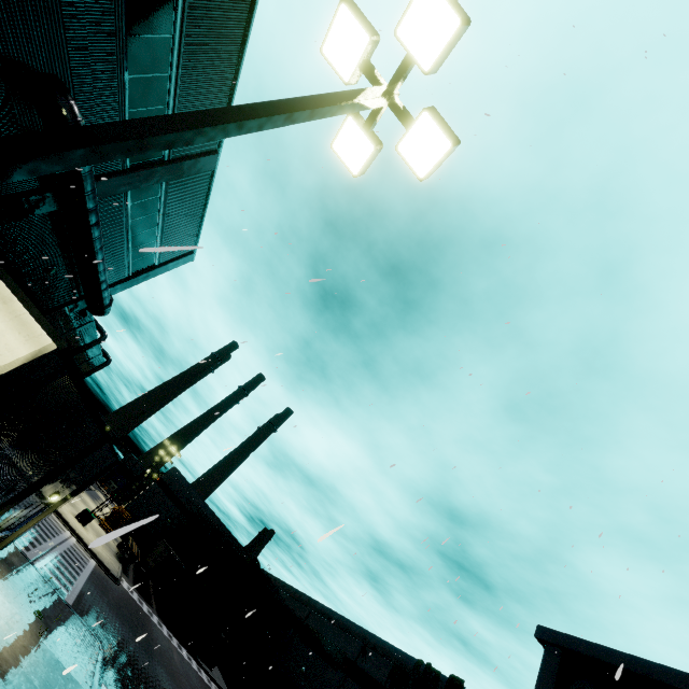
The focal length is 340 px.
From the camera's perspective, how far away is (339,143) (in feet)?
18.7

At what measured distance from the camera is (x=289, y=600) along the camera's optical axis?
43531mm

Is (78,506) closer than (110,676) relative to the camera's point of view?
No

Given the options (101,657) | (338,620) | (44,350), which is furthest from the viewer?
(338,620)

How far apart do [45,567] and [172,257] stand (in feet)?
59.0

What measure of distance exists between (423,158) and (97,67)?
1044 centimetres

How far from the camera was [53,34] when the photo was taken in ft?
27.2

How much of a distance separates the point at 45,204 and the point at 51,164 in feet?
42.7

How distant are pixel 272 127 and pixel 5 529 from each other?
1695 cm

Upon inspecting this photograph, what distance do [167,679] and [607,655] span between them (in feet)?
84.3

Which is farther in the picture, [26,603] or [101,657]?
[101,657]

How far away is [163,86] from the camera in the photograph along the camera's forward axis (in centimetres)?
1145

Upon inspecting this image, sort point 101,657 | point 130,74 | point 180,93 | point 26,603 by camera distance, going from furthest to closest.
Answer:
point 101,657 > point 26,603 > point 180,93 > point 130,74

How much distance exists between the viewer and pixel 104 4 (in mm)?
8484

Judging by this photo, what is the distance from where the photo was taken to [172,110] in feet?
40.4

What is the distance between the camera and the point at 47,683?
411 inches

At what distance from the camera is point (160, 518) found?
52844mm

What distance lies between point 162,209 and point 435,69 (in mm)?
15896

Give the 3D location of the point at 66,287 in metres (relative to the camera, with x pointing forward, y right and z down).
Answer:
(16.61, -13.42, -2.72)

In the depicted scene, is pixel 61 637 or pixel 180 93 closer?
pixel 180 93

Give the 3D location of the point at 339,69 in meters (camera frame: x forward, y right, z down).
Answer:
(5.07, -0.07, -4.05)

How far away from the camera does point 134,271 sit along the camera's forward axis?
19641mm

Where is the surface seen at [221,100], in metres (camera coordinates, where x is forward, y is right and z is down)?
(13.41, -4.80, -9.49)
